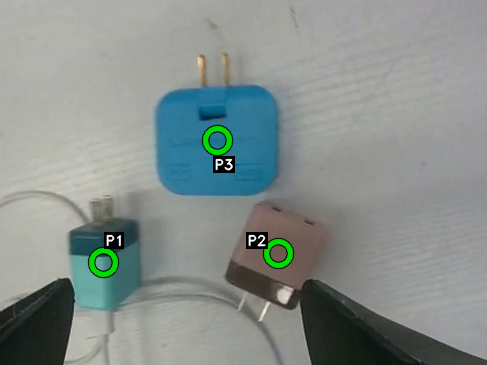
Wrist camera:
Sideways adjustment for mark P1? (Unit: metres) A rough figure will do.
With respect to the gripper tips, the lateral displacement of mark P1 is 0.05 m to the left.
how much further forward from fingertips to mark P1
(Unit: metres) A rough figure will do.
The along-axis distance from the fingertips to mark P1 works out to 0.06 m.
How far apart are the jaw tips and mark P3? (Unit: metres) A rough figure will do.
Mark P3 lies roughly 0.10 m from the fingertips.
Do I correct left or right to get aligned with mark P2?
Mark P2 lies to the gripper's right.
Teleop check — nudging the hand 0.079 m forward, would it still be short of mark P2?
no
